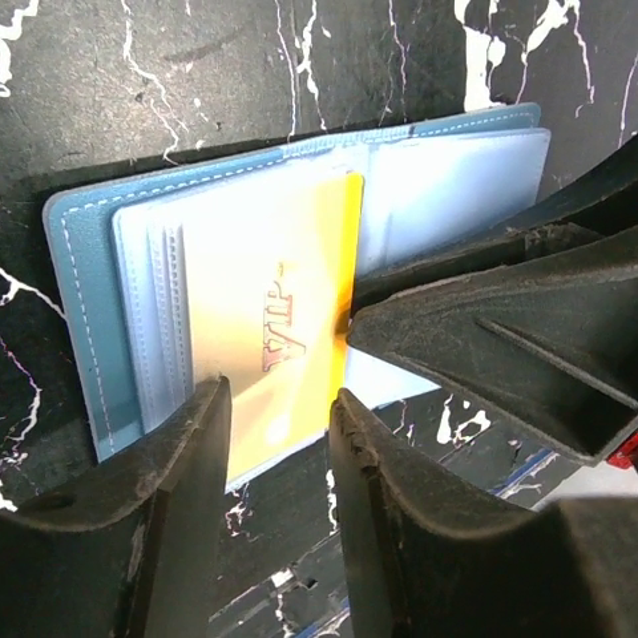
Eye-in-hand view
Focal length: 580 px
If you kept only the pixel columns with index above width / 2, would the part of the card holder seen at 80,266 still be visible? No.
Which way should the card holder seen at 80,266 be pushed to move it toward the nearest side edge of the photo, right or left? Left.
